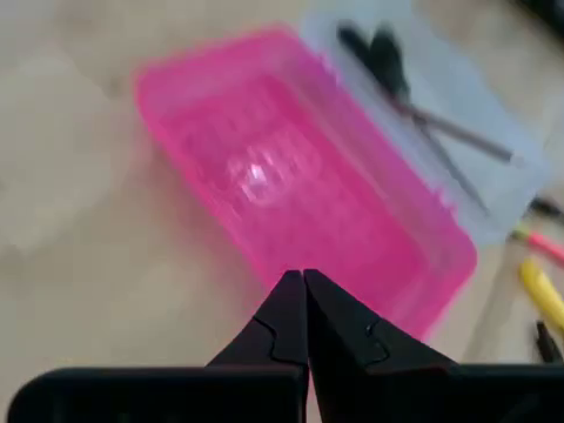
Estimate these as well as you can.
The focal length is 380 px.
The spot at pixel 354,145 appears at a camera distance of 296 mm.
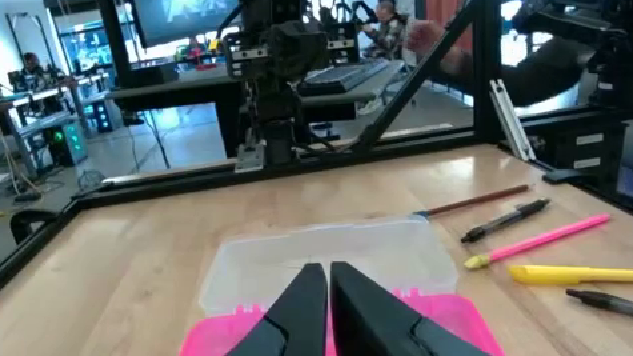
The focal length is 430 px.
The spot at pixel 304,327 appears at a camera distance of 70 mm.
